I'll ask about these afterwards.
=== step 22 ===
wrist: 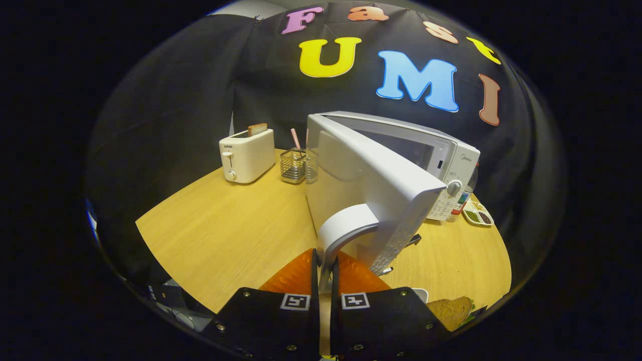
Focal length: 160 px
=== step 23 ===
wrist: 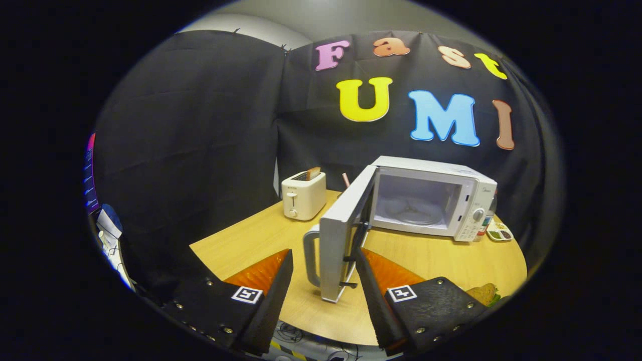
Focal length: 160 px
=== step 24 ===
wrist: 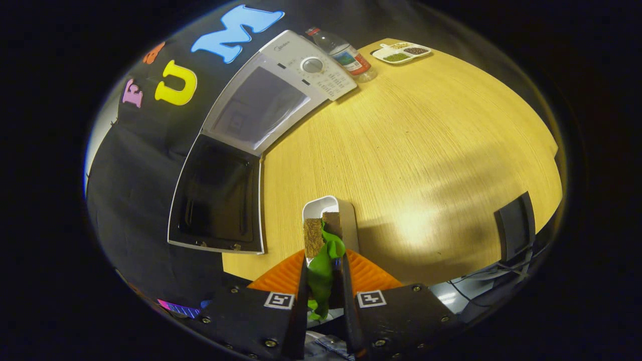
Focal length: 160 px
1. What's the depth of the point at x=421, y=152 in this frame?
Roughly 20.1 cm
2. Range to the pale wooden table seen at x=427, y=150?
Roughly 19.5 cm
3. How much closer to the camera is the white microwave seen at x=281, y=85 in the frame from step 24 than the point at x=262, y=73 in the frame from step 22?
35.1 cm
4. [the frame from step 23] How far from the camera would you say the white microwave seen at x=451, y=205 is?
Roughly 41.8 cm
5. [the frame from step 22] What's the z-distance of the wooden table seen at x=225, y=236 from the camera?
Roughly 31.8 cm
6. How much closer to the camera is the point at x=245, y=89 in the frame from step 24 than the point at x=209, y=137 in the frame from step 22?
46.8 cm
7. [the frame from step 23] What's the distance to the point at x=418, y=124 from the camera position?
Roughly 65.3 cm
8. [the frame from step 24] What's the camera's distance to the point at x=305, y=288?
Roughly 8.0 cm
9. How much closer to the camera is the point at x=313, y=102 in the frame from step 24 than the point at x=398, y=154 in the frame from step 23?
39.7 cm
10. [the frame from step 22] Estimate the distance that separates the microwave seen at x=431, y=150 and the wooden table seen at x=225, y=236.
Roughly 52.1 cm
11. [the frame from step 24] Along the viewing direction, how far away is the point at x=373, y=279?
Roughly 8.5 cm
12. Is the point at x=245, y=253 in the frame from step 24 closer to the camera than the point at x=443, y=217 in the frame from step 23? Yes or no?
Yes
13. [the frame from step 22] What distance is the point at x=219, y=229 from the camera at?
Roughly 33.3 cm
